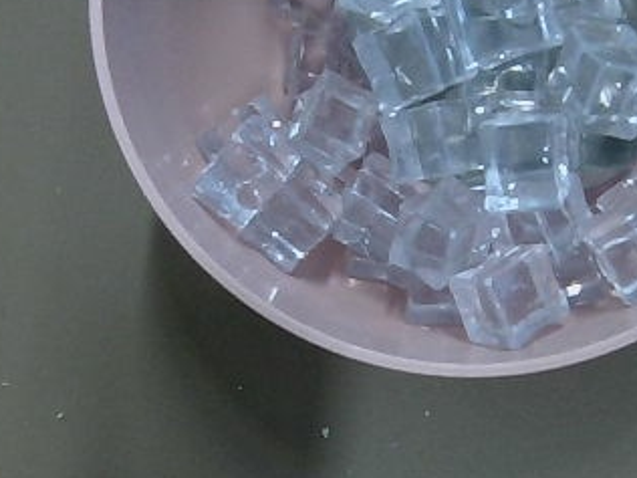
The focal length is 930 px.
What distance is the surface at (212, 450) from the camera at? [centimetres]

about 34.0cm

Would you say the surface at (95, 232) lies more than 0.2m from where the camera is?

yes

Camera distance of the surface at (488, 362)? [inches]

about 9.4in

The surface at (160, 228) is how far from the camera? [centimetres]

about 34.9cm

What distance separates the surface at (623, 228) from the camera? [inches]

about 10.2in

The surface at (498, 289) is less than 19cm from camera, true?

no

